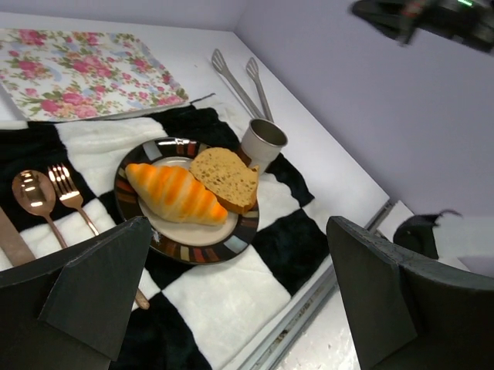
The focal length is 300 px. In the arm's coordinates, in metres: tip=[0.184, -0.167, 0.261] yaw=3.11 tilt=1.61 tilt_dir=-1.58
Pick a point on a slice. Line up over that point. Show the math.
Slice: at (224, 176)
Where the gripper would land: (133, 344)
Gap right in the image ≈ 0.074 m
Gap up in the image ≈ 0.248 m
Image right, in the arm's axes = (cos(yaw), sin(yaw)) = (cos(3.11), sin(3.11)) = (-1.000, 0.032)
Image up, in the arm's axes = (-sin(yaw), cos(yaw)) = (-0.032, -1.000)
Move = gap right · image right + gap up · image up = 0.074 · (-1.000, 0.032) + 0.248 · (-0.032, -1.000) = (-0.082, -0.246) m
Goal = tip + move = (0.184, -0.167) + (-0.082, -0.246) = (0.102, -0.413) m
Length of the move = √((-0.082)² + (-0.246)²) = 0.259 m
Lined up to begin with (within 0.02 m)? 0.259 ≥ 0.02, so no
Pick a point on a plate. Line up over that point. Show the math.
Plate: at (193, 248)
Where the gripper would land: (133, 344)
Gap right in the image ≈ 0.047 m
Gap up in the image ≈ 0.124 m
Image right, in the arm's axes = (cos(yaw), sin(yaw)) = (cos(3.11), sin(3.11)) = (-1.000, 0.032)
Image up, in the arm's axes = (-sin(yaw), cos(yaw)) = (-0.032, -1.000)
Move = gap right · image right + gap up · image up = 0.047 · (-1.000, 0.032) + 0.124 · (-0.032, -1.000) = (-0.051, -0.122) m
Goal = tip + move = (0.184, -0.167) + (-0.051, -0.122) = (0.133, -0.289) m
Length of the move = √((-0.051)² + (-0.122)²) = 0.132 m
Lined up to begin with (within 0.02 m)? 0.132 ≥ 0.02, so no
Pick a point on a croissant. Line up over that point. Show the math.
Croissant: at (176, 193)
Where the gripper would land: (133, 344)
Gap right in the image ≈ 0.003 m
Gap up in the image ≈ 0.173 m
Image right, in the arm's axes = (cos(yaw), sin(yaw)) = (cos(3.11), sin(3.11)) = (-1.000, 0.032)
Image up, in the arm's axes = (-sin(yaw), cos(yaw)) = (-0.032, -1.000)
Move = gap right · image right + gap up · image up = 0.003 · (-1.000, 0.032) + 0.173 · (-0.032, -1.000) = (-0.009, -0.173) m
Goal = tip + move = (0.184, -0.167) + (-0.009, -0.173) = (0.175, -0.340) m
Length of the move = √((-0.009)² + (-0.173)²) = 0.173 m
Lined up to begin with (within 0.02 m)? 0.173 ≥ 0.02, so no
